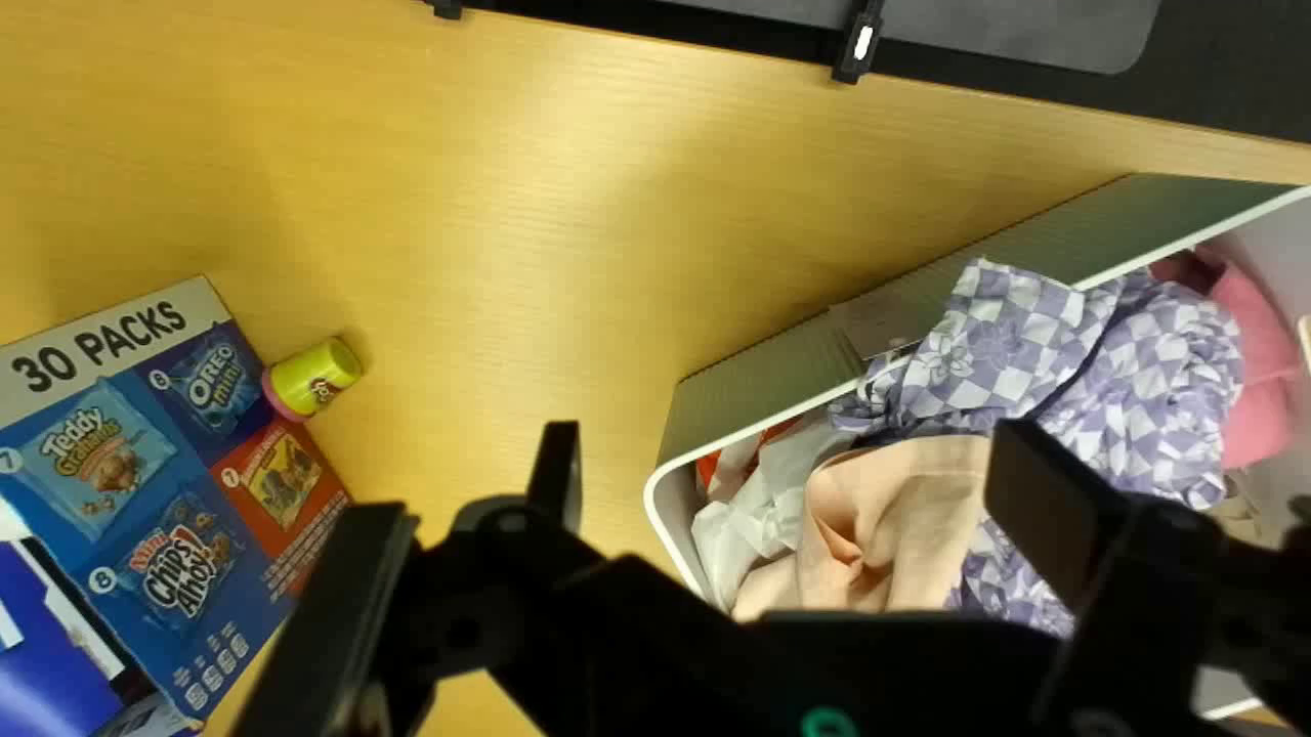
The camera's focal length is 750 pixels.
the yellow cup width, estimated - 45 mm.
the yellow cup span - 73 mm.
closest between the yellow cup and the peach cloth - The peach cloth.
